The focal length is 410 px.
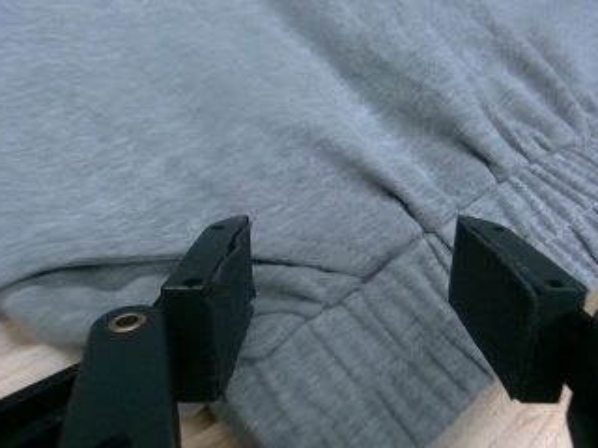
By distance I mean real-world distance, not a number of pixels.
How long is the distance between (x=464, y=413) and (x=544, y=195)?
0.272ft

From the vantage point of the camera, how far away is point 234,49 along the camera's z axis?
161mm

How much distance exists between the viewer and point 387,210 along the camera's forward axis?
0.393ft

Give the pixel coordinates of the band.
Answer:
(355, 372)

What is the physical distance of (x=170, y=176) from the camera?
11.6cm

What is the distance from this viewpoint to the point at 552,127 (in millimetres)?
159

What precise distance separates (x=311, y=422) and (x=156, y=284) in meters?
0.047

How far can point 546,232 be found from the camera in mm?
125

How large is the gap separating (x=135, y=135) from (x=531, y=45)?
176mm

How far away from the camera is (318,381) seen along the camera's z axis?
0.091 metres

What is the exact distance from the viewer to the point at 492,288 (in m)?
0.078

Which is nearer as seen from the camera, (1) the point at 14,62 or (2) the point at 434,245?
(2) the point at 434,245

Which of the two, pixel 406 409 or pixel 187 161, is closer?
pixel 406 409

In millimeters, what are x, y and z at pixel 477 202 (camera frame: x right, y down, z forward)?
(57, -7, 128)

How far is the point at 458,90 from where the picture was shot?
6.13 inches

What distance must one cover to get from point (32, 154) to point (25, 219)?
0.027 meters

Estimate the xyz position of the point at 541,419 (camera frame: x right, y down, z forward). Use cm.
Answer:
(6.4, 5.2, 10.5)
